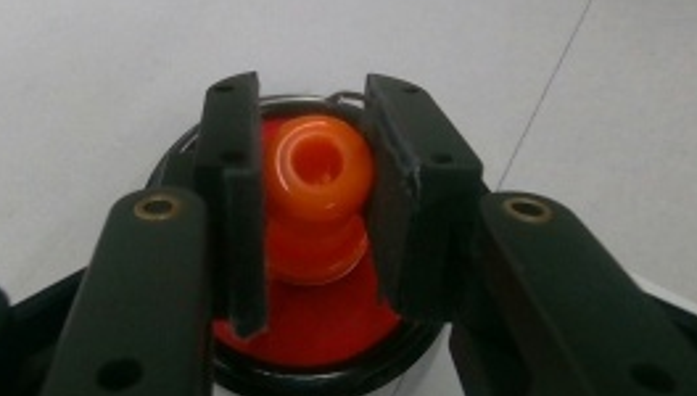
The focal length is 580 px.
- shallower of the spot at (x=302, y=14) and the spot at (x=407, y=149): the spot at (x=407, y=149)
- the orange knob seen at (x=315, y=172) depth value: 10.4 centimeters
- 3D distance between the orange knob seen at (x=315, y=172) and the spot at (x=96, y=64): 7.9 centimeters
- relative depth the spot at (x=96, y=64) wrt the spot at (x=318, y=384): 3.6 centimeters
- the spot at (x=336, y=394) distance from viewpoint: 10.7 centimeters
- lens-to-spot at (x=341, y=9) distance: 16.2 centimeters
